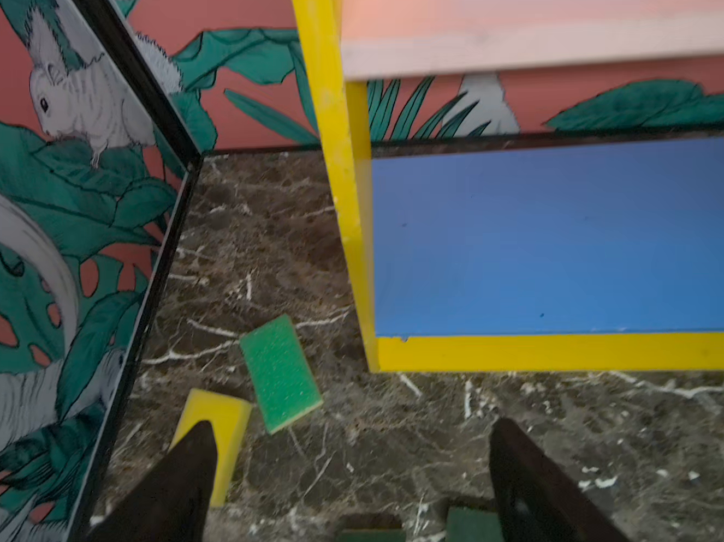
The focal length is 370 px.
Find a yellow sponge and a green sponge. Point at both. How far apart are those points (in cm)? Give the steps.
Yellow sponge: at (213, 407), depth ≈ 42.8 cm
Green sponge: at (282, 378), depth ≈ 44.7 cm
Gap across the image ≈ 8.0 cm
Depth gap = 44.7 - 42.8 = 1.9 cm
Distance = sqrt(gap across the image^2 + depth gap^2) = sqrt(8.0^2 + 1.9^2) = 8.2 cm
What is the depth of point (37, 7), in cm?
43.0
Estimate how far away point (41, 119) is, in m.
0.43
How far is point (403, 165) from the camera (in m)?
0.43
